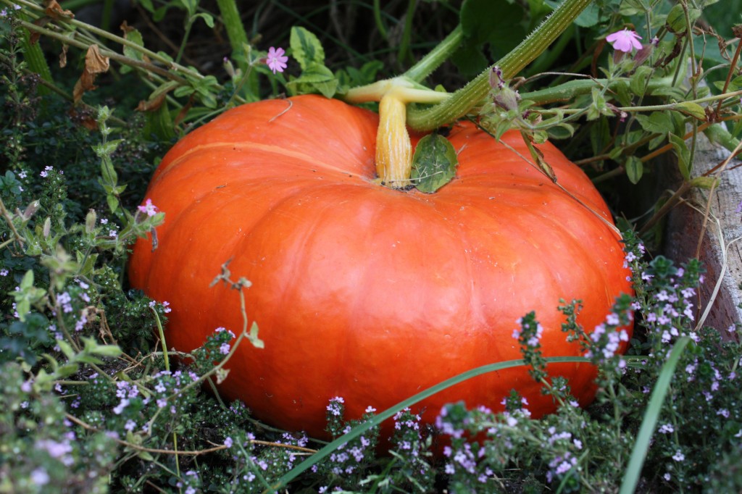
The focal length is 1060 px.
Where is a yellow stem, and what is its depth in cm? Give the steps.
Pixel: (393, 124)
Endpoints: (393, 79), (395, 187)
Size in pixels = √((395 − 393)² + (187 − 79)²) = 108 px
Real size ≈ 7.6 cm
Distance from the camera = focal length × real size / size in pixels = 1060 × 7.6 / 108 = 74.6 cm
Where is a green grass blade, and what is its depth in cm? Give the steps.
Pixel: (409, 403)
Endpoints: (271, 490), (582, 357)
Size in pixels = √((582 − 271)² + (490 − 357)²) = 338 px
Real size ≈ 18.2 cm
Distance from the camera = focal length × real size / size in pixels = 1060 × 18.2 / 338 = 57.1 cm
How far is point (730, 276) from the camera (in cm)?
68.6
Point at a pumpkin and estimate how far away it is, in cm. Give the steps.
Pixel: (370, 263)
Endpoints: (140, 240), (626, 292)
Size in pixels = √((626 − 140)² + (292 − 240)²) = 489 px
Real size ≈ 29.8 cm
Distance from the camera = focal length × real size / size in pixels = 1060 × 29.8 / 489 = 64.6 cm
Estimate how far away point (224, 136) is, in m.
0.729
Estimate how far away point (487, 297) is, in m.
0.627
